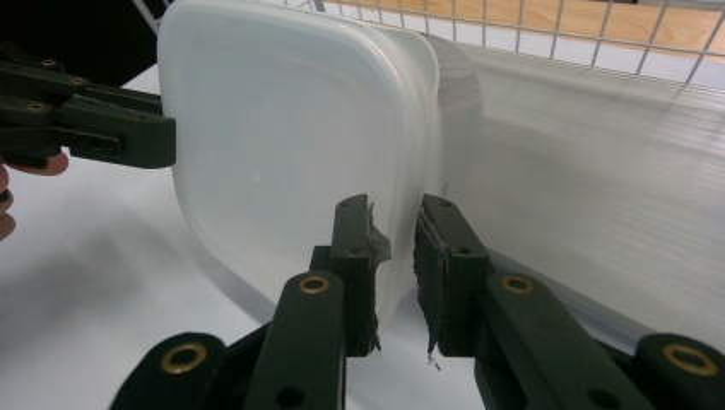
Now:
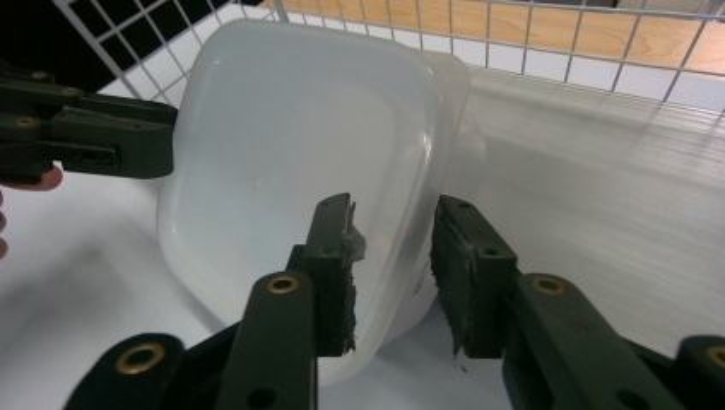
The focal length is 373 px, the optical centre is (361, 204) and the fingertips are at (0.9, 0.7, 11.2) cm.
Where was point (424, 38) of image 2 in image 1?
[457, 25]
